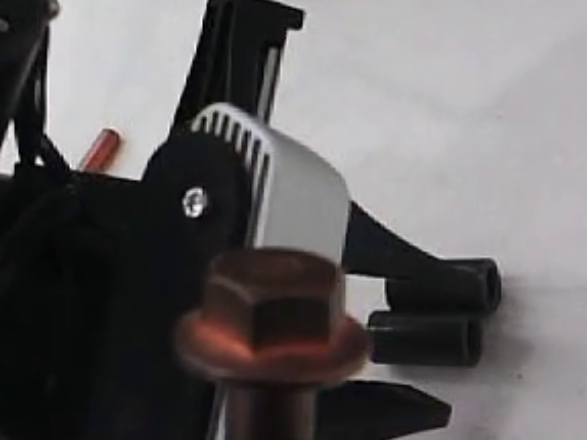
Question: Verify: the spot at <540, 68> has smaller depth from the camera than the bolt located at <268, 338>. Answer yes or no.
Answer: No.

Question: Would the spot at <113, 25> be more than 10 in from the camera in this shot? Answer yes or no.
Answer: Yes.

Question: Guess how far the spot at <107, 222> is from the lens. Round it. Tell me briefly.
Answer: The z-distance from the camera to the spot at <107, 222> is 21 cm.

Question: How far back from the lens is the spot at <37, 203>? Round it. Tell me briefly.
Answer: The camera is separated from the spot at <37, 203> by 21 cm.

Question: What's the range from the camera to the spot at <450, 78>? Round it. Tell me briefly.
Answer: The camera sees the spot at <450, 78> at a depth of 37 cm.

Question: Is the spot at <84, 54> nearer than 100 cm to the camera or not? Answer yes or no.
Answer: Yes.

